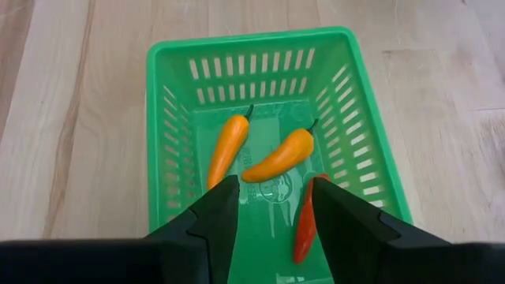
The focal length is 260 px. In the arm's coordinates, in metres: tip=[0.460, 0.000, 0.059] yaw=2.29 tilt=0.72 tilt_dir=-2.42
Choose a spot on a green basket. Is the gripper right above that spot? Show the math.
Green basket: pixel (293, 72)
Spot straight below the gripper: (270, 205)
Error right in the picture ≈ 0.015 m
Error up in the picture ≈ 0.079 m
Picture right, in the arm's axes = (cos(yaw), sin(yaw)) = (cos(2.29), sin(2.29)) = (-0.659, 0.752)
Picture up, in the arm's axes = (-sin(yaw), cos(yaw)) = (-0.752, -0.659)
Move = error right · picture right + error up · picture up = 0.015 · (-0.659, 0.752) + 0.079 · (-0.752, -0.659) = (-0.069, -0.041) m
Goal = tip + move = (0.460, 0.000) + (-0.069, -0.041) = (0.391, -0.041) m
Distance to move = √((-0.069)² + (-0.041)²) = 0.080 m
Lined up (within 0.02 m)? 0.080 ≥ 0.02, so no
